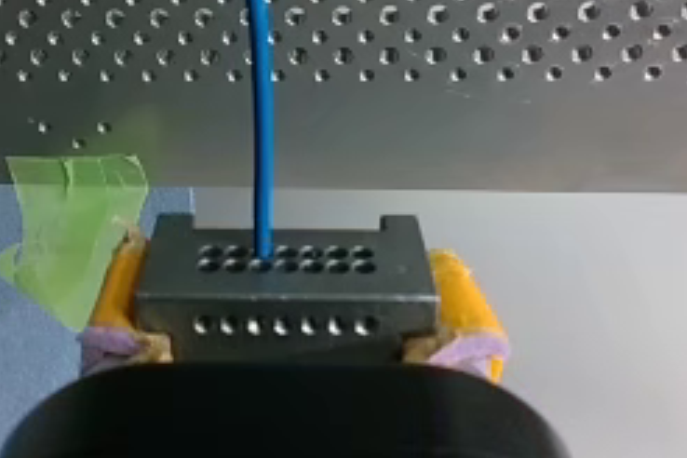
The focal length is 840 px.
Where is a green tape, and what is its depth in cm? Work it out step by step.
Location: (82, 194)
Edge pixels: (58, 317), (80, 160)
Apparent size = √((80 − 58)² + (317 − 160)²) = 159 px
Actual size ≈ 8.2 cm
Depth = focal length × actual size ÷ apparent size = 840 × 8.2 ÷ 159 = 43.3 cm
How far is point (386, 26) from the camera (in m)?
0.36
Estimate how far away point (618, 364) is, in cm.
49.1
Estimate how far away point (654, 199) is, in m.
0.40
